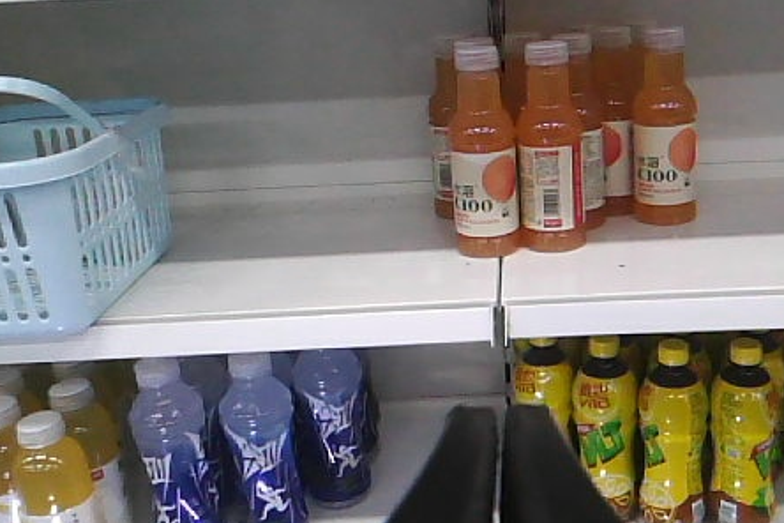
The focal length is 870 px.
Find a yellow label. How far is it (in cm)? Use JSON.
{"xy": [539, 384], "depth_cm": 89.9}
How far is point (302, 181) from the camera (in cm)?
106.2
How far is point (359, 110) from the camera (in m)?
1.038
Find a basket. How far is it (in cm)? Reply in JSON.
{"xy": [52, 198], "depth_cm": 67.8}
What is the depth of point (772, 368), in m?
0.855
